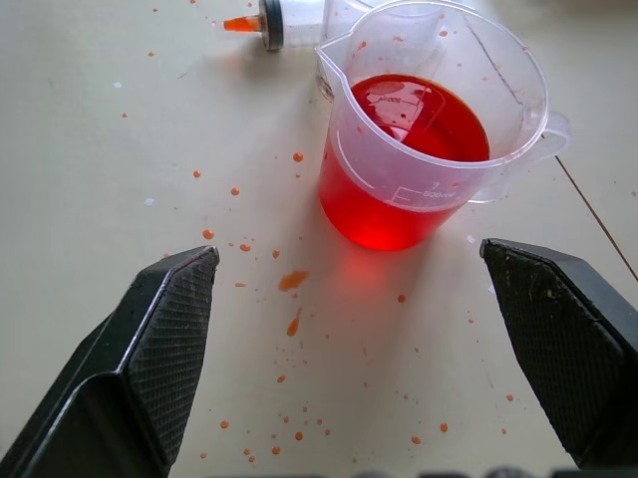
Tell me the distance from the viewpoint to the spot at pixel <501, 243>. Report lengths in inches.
3.8

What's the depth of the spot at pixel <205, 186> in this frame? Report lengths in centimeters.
23.9

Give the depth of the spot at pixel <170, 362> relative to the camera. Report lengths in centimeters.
7.1

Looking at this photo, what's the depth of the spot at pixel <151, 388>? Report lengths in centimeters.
6.4

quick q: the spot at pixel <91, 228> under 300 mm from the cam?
yes

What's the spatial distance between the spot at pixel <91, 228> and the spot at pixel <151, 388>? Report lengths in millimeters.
186

